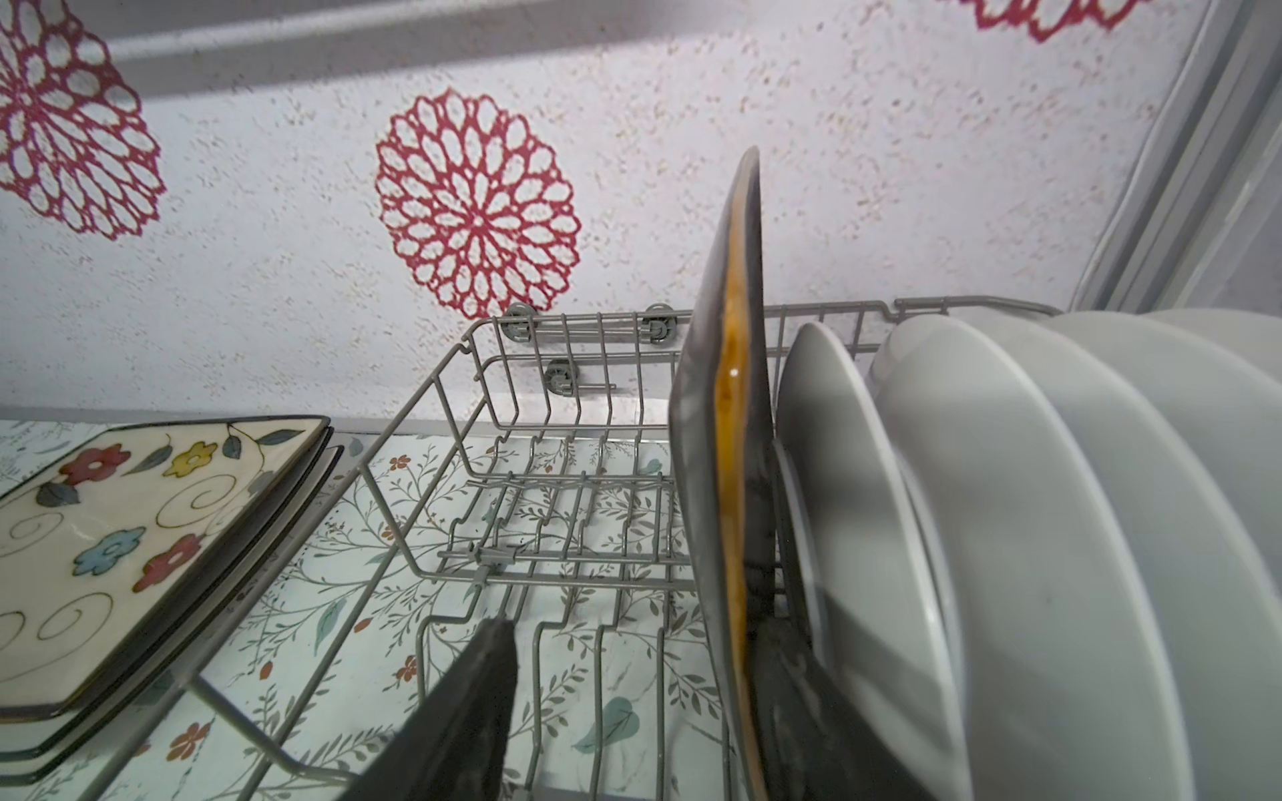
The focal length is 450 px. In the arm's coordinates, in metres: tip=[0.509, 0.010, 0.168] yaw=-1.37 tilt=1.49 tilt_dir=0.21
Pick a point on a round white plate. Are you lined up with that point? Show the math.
Round white plate: at (892, 671)
Where the gripper would land if lowered straight down: below the picture
Offset right in the picture: about 0.055 m
Offset up in the picture: about -0.003 m
Picture right, in the arm's axes = (cos(yaw), sin(yaw)) = (cos(-1.37), sin(-1.37)) = (0.199, -0.980)
Picture up, in the arm's axes = (-sin(yaw), cos(yaw)) = (0.980, 0.199)
Move = offset right * picture right + offset up * picture up = 0.055 * (0.199, -0.980) + (-0.003) * (0.980, 0.199) = (0.008, -0.054) m
Target = tip + move = (0.509, 0.010) + (0.008, -0.054) = (0.517, -0.044) m
Distance to move = sqrt(0.008^2 + (-0.054)^2) = 0.055 m
Lined up (within 0.02 m)? 0.055 >= 0.02, so no
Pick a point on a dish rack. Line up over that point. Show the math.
Dish rack: at (541, 376)
Where the gripper would land if lowered straight down: below the picture
Offset right in the picture: about -0.093 m
Offset up in the picture: about 0.303 m
Picture right, in the arm's axes = (cos(yaw), sin(yaw)) = (cos(-1.37), sin(-1.37)) = (0.199, -0.980)
Picture up, in the arm's axes = (-sin(yaw), cos(yaw)) = (0.980, 0.199)
Move = offset right * picture right + offset up * picture up = -0.093 * (0.199, -0.980) + 0.303 * (0.980, 0.199) = (0.278, 0.151) m
Target = tip + move = (0.509, 0.010) + (0.278, 0.151) = (0.787, 0.161) m
Distance to move = sqrt(0.278^2 + 0.151^2) = 0.316 m
Lined up already (within 0.02 m)? 0.316 >= 0.02, so no
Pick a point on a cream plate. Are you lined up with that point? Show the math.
Cream plate: at (127, 512)
Where the gripper would land if lowered straight down: below the picture
Offset right in the picture: about -0.369 m
Offset up in the picture: about 0.177 m
Picture right, in the arm's axes = (cos(yaw), sin(yaw)) = (cos(-1.37), sin(-1.37)) = (0.199, -0.980)
Picture up, in the arm's axes = (-sin(yaw), cos(yaw)) = (0.980, 0.199)
Move = offset right * picture right + offset up * picture up = -0.369 * (0.199, -0.980) + 0.177 * (0.980, 0.199) = (0.100, 0.397) m
Target = tip + move = (0.509, 0.010) + (0.100, 0.397) = (0.609, 0.407) m
Distance to move = sqrt(0.100^2 + 0.397^2) = 0.409 m
Lined up (within 0.02 m)? 0.409 >= 0.02, so no
